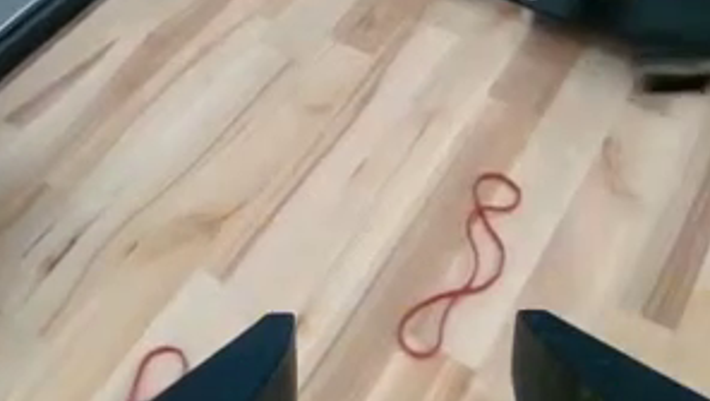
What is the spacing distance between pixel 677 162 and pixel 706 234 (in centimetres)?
5.8

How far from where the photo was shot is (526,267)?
477 mm

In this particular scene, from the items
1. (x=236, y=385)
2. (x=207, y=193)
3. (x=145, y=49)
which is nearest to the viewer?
(x=236, y=385)

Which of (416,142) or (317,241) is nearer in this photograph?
(317,241)

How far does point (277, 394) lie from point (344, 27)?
54.4 centimetres

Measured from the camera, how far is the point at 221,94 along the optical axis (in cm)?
56.4

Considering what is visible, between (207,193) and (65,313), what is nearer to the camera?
(65,313)

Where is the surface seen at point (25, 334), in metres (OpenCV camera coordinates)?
(-0.194, 0.079, 0.450)

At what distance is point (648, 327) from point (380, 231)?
16.9cm

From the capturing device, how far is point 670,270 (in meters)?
0.47

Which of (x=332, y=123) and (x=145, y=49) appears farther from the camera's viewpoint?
(x=145, y=49)

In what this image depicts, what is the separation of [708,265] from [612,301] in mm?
68

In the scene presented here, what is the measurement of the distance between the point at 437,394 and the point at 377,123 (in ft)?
0.66

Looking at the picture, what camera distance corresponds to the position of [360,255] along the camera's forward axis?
482mm

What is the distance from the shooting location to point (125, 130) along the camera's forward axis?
54.4 cm

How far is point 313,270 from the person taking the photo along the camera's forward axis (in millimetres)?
476

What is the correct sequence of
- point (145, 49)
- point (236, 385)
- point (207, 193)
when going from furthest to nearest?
point (145, 49) → point (207, 193) → point (236, 385)

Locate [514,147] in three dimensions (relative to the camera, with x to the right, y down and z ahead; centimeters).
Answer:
(10.9, -3.6, 53.3)

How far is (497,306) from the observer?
461 millimetres

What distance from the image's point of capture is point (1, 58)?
573 millimetres

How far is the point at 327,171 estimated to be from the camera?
0.52 metres

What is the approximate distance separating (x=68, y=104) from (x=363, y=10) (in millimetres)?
236

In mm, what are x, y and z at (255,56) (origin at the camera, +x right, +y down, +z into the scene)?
(-75, -108, 586)
